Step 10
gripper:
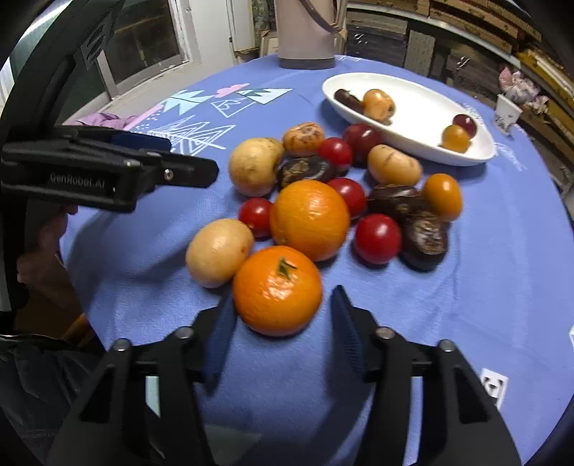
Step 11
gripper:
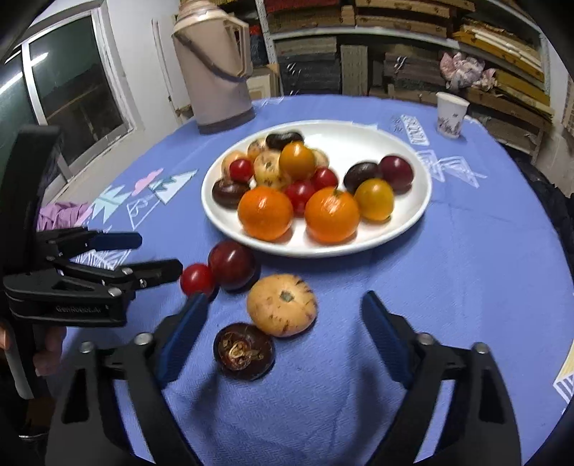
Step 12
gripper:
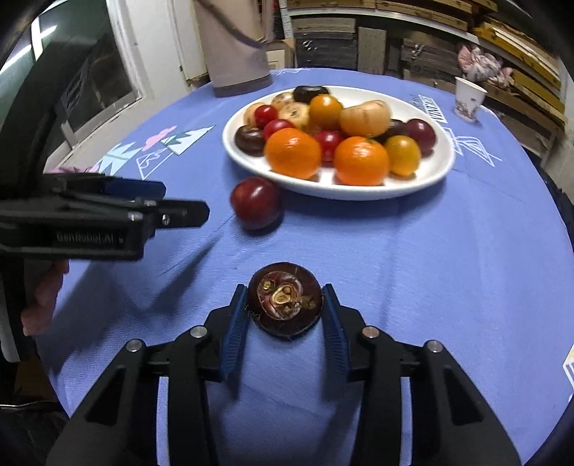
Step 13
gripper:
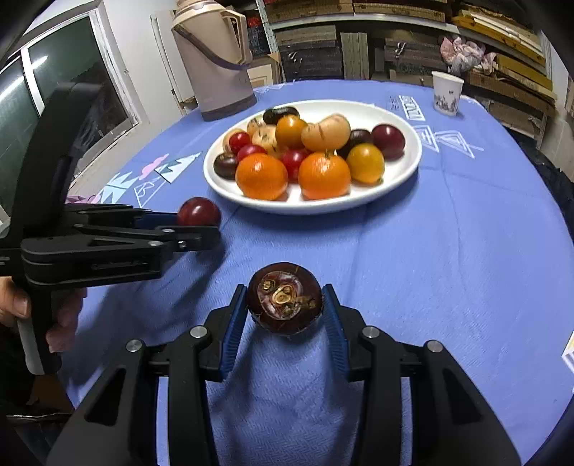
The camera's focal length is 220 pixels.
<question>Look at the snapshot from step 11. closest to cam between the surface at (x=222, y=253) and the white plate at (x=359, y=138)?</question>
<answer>the surface at (x=222, y=253)</answer>
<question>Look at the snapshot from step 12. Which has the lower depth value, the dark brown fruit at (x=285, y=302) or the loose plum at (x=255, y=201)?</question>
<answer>the dark brown fruit</answer>
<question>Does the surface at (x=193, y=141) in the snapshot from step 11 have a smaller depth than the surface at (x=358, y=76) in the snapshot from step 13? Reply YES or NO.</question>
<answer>YES</answer>
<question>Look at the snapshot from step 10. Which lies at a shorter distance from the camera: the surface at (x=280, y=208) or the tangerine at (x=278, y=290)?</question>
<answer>the tangerine at (x=278, y=290)</answer>
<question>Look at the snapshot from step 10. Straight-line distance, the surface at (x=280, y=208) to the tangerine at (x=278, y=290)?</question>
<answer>about 4.7 centimeters</answer>
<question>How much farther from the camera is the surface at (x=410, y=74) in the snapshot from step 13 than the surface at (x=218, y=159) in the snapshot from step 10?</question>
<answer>63.9 centimeters</answer>
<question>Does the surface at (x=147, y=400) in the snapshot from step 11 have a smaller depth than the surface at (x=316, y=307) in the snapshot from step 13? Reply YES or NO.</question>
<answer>YES</answer>
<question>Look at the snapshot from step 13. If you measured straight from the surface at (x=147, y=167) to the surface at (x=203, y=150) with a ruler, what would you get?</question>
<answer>about 15.4 centimeters</answer>
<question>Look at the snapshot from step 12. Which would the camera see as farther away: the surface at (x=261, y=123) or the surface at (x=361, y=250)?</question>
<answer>the surface at (x=261, y=123)</answer>
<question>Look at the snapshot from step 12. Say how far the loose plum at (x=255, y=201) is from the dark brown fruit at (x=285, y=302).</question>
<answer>about 7.4 centimeters</answer>
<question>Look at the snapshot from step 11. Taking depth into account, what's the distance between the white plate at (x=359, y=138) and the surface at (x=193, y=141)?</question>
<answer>about 39.2 centimeters</answer>
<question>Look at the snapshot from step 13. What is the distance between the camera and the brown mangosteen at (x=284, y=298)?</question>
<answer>about 10.7 centimeters</answer>
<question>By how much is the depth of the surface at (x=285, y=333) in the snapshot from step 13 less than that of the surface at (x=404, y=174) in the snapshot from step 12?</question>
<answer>6.6 centimeters</answer>
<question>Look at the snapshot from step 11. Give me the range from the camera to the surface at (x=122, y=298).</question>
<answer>about 8.5 centimeters</answer>
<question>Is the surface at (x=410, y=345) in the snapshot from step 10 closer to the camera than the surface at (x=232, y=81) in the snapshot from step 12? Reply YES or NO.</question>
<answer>YES</answer>
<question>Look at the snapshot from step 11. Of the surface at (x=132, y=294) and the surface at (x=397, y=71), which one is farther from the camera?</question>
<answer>the surface at (x=397, y=71)</answer>
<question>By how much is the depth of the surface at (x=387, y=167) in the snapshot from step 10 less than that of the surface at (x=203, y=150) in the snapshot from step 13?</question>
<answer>21.7 centimeters</answer>
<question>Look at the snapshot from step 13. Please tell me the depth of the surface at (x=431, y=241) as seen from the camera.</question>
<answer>about 15.2 centimeters</answer>
